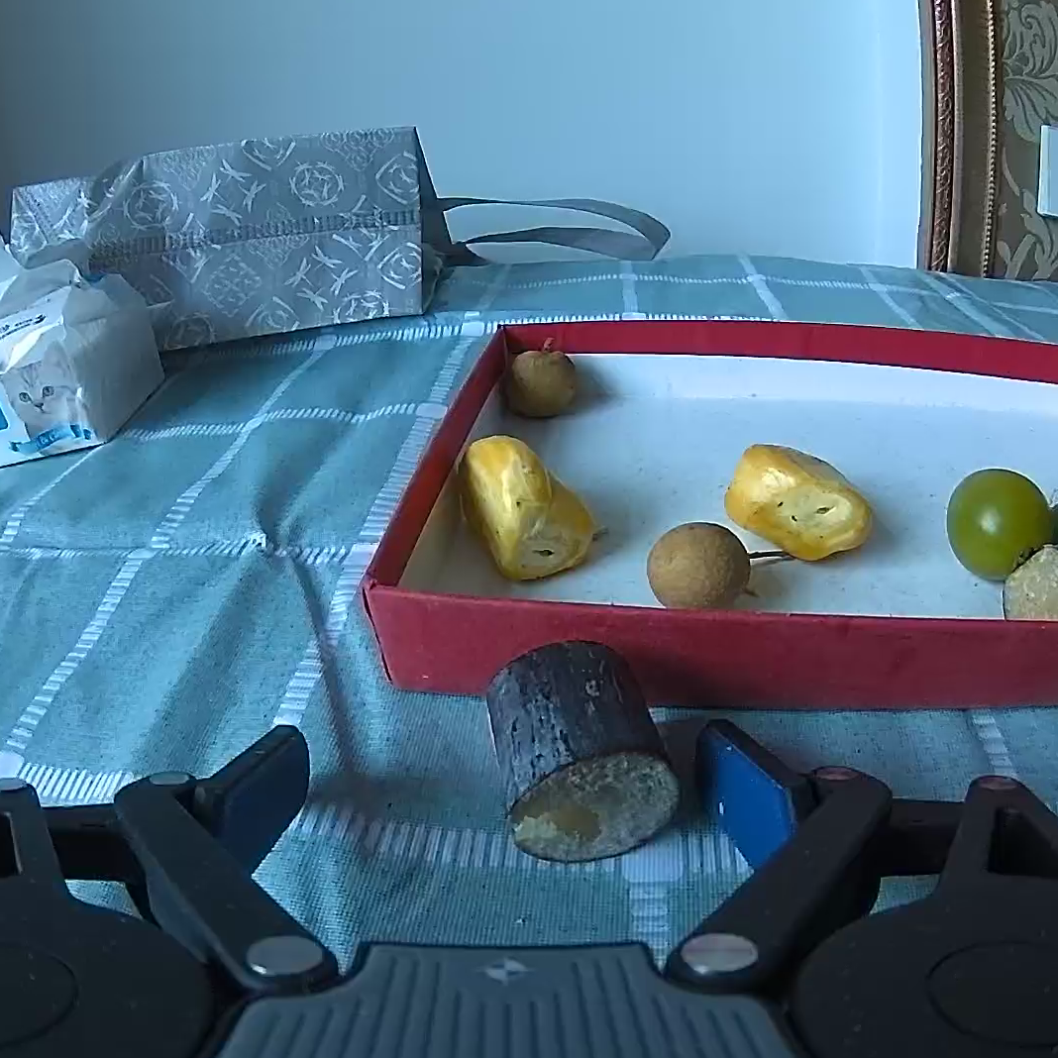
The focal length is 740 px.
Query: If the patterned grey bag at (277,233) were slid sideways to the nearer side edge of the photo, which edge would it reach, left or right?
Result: Left
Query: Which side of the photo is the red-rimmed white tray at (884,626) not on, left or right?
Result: Left
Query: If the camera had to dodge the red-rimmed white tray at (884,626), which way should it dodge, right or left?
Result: Left
